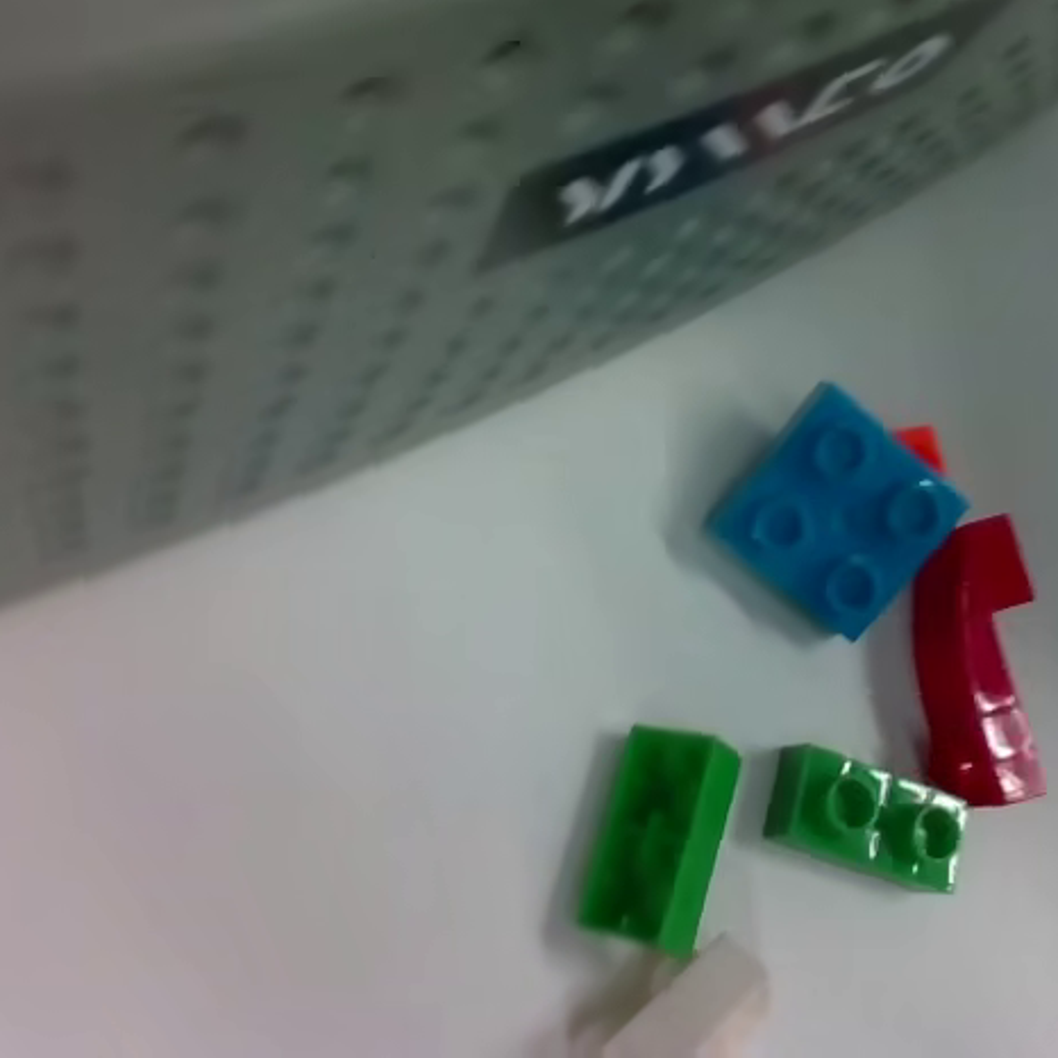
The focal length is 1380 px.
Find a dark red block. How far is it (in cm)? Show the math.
Position in the image: (979, 739)
Opposite edges: (967, 525), (983, 803)
Size in the image = sqrt((983 - 967)^2 + (803 - 525)^2) = 278 px
Actual size ≈ 4.6 cm
Distance from the camera = focal length * actual size / size in the image = 1380 * 4.6 / 278 = 22.8 cm
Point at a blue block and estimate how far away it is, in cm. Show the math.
Position in the image: (838, 514)
Opposite edges: (777, 587), (898, 443)
Size in the image = sqrt((898 - 777)^2 + (587 - 443)^2) = 188 px
Actual size ≈ 3.1 cm
Distance from the camera = focal length * actual size / size in the image = 1380 * 3.1 / 188 = 22.8 cm
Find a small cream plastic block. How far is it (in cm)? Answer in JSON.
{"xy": [714, 1006], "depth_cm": 19.7}
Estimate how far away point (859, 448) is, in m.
0.220
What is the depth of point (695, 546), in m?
0.227
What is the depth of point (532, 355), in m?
0.169
